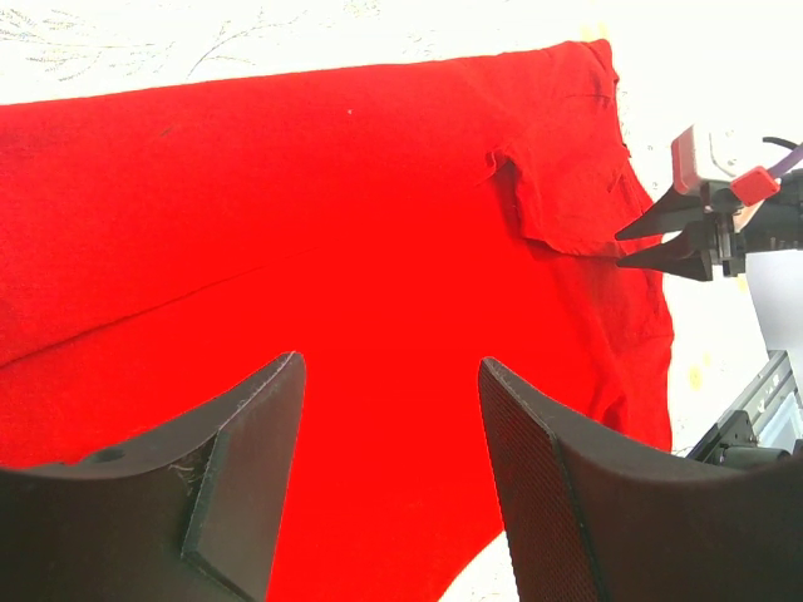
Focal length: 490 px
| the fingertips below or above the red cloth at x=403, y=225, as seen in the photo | below |
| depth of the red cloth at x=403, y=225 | 33.8 centimeters |
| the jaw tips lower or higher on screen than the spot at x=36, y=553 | higher |
